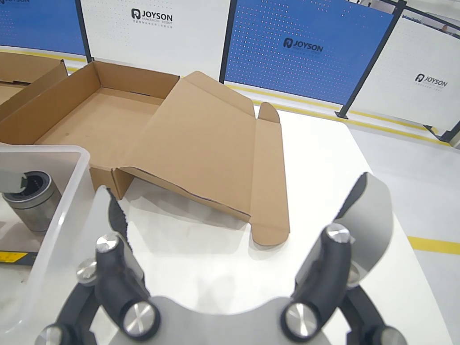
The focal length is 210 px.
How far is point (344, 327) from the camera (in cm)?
24.7
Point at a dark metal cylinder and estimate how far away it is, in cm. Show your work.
Location: (36, 204)
Opposite edges: (18, 216), (55, 185)
Span in pixels = √((55 - 18)² + (216 - 185)²) = 48 px
Real span ≈ 5.0 cm
Distance = focal length × real span / span in pixels = 210 × 5.0 / 48 = 21.9 cm
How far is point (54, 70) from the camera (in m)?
0.439
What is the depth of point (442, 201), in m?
1.594
